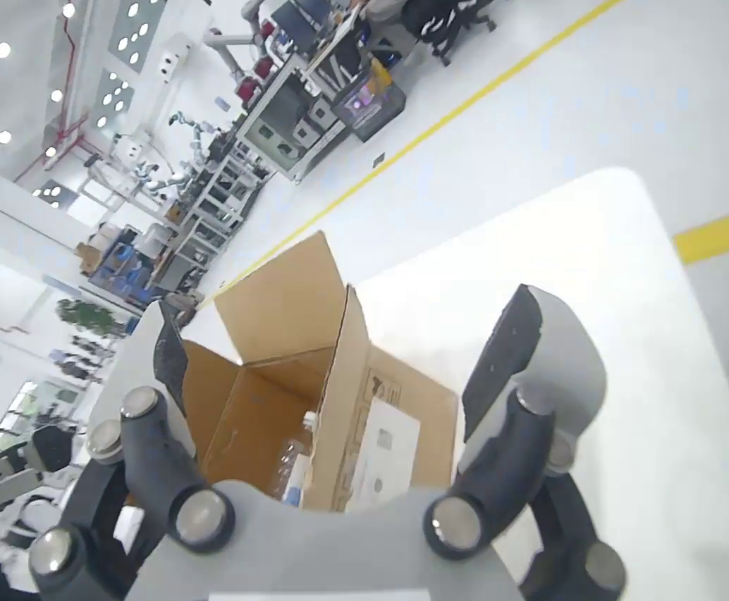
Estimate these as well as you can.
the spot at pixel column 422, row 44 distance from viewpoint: 302 cm
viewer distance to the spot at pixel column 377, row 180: 233 cm
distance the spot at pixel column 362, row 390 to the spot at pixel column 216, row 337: 317 cm
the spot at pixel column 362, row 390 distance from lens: 33 cm
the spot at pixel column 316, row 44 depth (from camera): 271 cm
